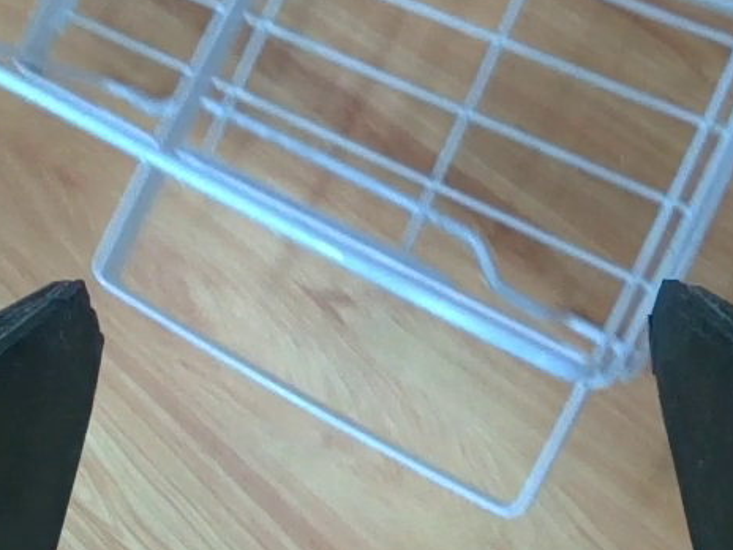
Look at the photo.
the depth at point (337,361) in inches?

15.7 inches.

From the camera, how far is point (90,169) in inches?

17.5 inches.

What is the depth value of point (305,519) in inches?

15.8 inches.

